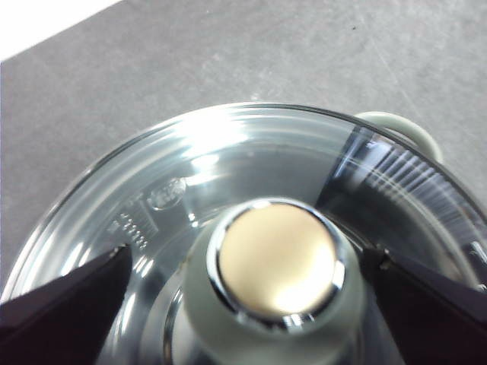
- Along the gripper's forward direction, how far do the fingertips have left to the lid at [153, 193]?
- 0.073m
- Is the lid at [153, 193] left or right of the gripper, and by how much?
- left: 0.056m
